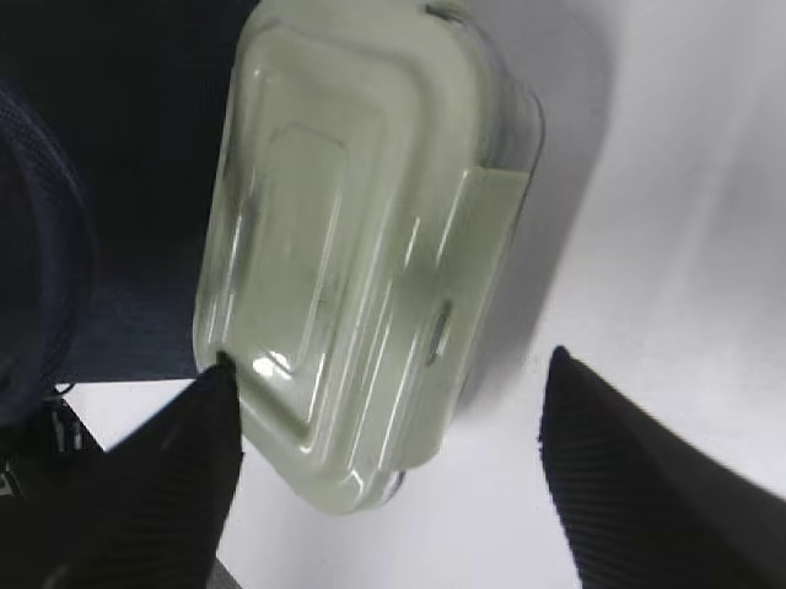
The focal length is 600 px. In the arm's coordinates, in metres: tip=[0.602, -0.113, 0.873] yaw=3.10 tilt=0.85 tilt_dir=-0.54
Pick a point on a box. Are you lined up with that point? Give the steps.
Box: pixel (357, 246)
Going straight down, the gripper lands at: (580, 344)
Offset right in the picture ≈ -0.031 m
Offset up in the picture ≈ 0.030 m
Picture right, in the arm's axes = (cos(yaw), sin(yaw)) = (cos(3.10), sin(3.10)) = (-0.999, 0.042)
Picture up, in the arm's axes = (-sin(yaw), cos(yaw)) = (-0.042, -0.999)
Move = offset right * picture right + offset up * picture up = -0.031 * (-0.999, 0.042) + 0.030 * (-0.042, -0.999) = (0.030, -0.031) m
New position = tip + move = (0.602, -0.113) + (0.030, -0.031) = (0.632, -0.144) m
Distance to move = sqrt(0.030^2 + (-0.031)^2) = 0.043 m
Lined up (within 0.02 m)? 0.043 >= 0.02, so no
